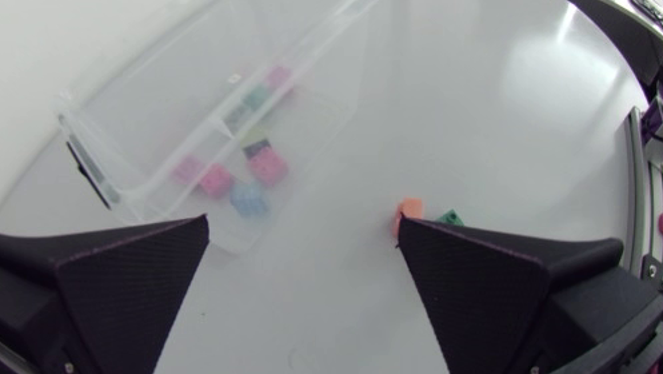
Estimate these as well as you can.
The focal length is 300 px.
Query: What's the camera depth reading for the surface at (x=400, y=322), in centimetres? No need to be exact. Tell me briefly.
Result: Estimated at 25 centimeters.
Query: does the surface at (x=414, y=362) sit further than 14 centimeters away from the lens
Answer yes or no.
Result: yes
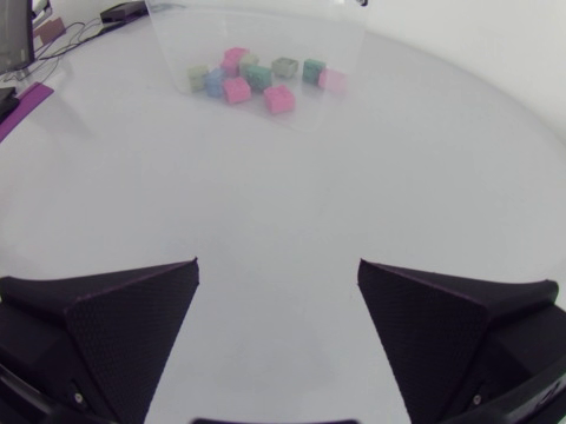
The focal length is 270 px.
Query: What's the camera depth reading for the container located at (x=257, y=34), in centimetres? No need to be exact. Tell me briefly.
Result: Estimated at 22 centimeters.
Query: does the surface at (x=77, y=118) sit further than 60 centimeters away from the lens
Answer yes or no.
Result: no
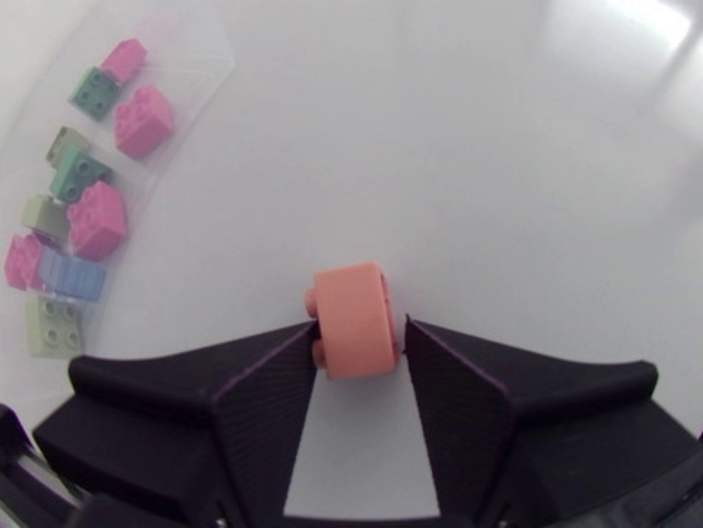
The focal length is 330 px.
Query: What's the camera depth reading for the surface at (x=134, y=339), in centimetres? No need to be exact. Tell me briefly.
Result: Estimated at 14 centimeters.
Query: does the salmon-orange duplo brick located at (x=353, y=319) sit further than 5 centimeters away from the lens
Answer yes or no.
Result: yes
